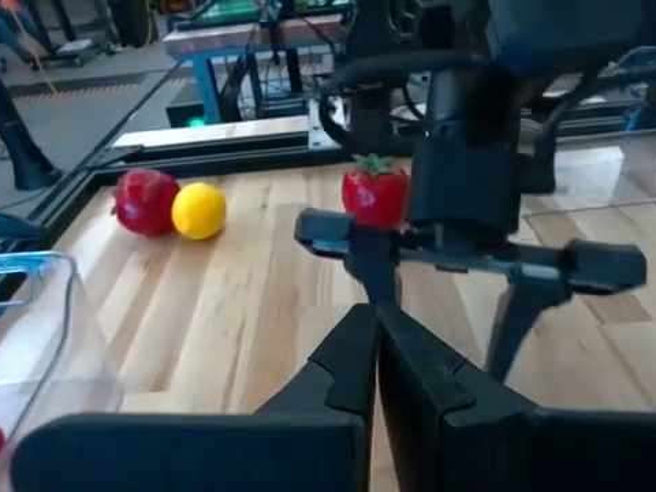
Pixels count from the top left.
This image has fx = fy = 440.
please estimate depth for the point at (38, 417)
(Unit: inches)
11.8

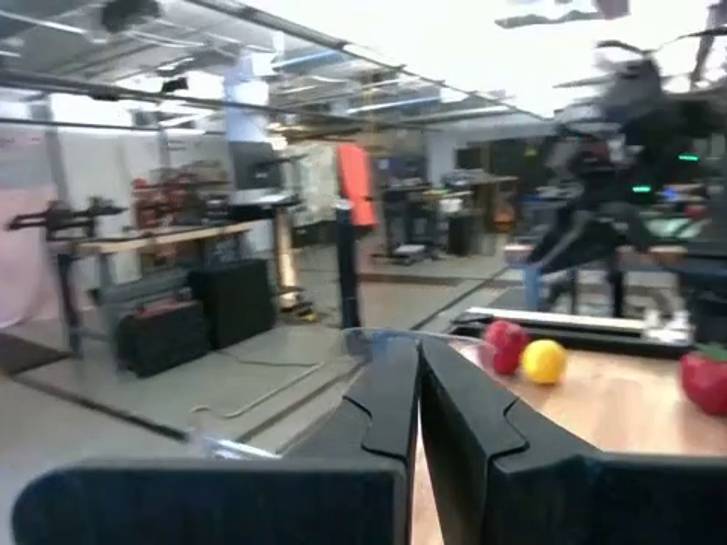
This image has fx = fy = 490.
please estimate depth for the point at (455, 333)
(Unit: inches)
31.6

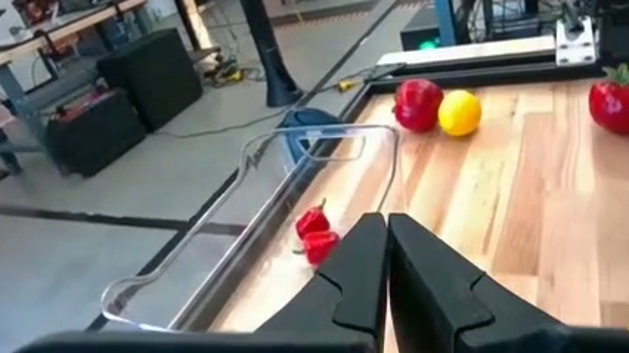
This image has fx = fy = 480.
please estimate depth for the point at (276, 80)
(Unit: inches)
129.0

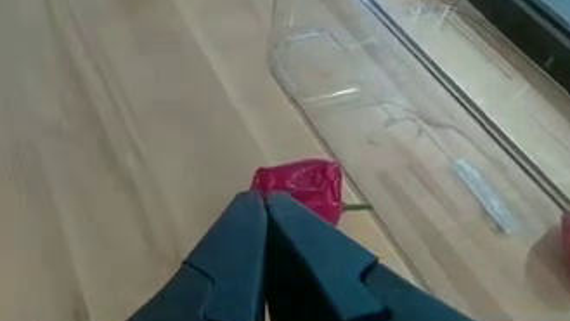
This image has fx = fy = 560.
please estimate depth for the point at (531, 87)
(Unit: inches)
12.7

